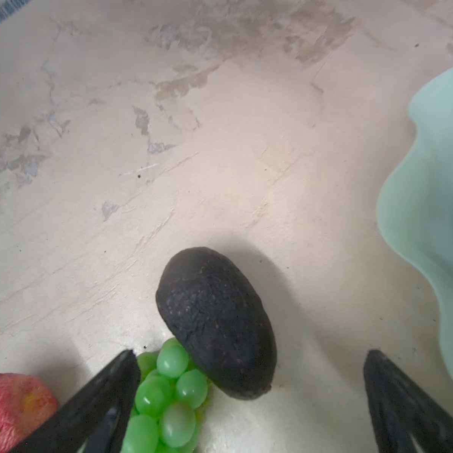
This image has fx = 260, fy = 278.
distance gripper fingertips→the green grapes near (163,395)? Roughly 2.9 inches.
